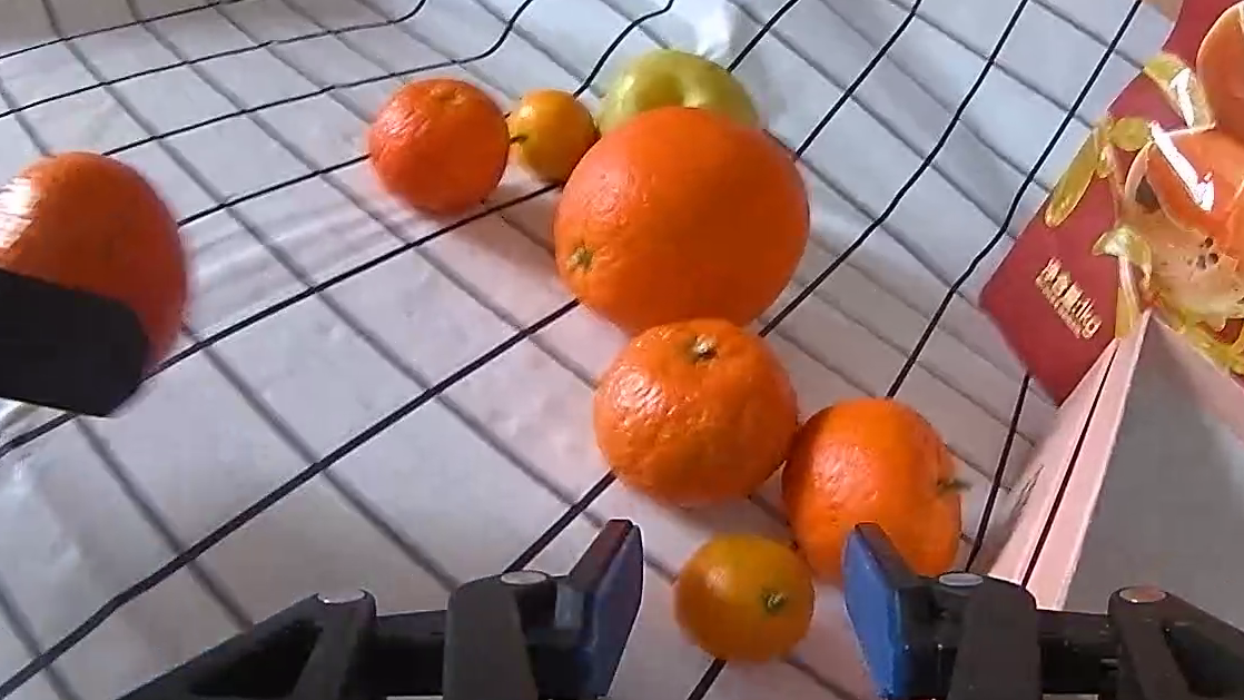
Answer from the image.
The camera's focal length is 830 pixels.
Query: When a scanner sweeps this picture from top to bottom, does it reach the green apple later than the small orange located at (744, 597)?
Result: No.
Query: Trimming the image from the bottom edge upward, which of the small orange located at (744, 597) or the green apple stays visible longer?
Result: The green apple.
